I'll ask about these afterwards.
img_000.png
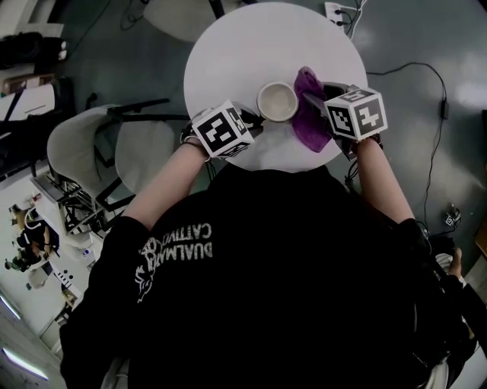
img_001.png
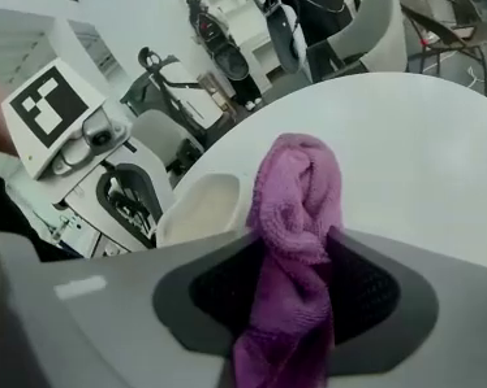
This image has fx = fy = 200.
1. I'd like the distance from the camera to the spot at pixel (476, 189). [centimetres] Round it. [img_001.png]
8
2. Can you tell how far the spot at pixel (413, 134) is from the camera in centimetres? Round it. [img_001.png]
14
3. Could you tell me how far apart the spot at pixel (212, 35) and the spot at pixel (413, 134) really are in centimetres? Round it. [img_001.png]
245
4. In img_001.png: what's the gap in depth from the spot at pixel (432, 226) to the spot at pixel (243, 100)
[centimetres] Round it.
239
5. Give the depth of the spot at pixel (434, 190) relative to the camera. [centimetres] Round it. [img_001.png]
11
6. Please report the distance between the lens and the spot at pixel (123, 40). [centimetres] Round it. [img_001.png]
207
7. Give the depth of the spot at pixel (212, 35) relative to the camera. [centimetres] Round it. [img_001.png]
181
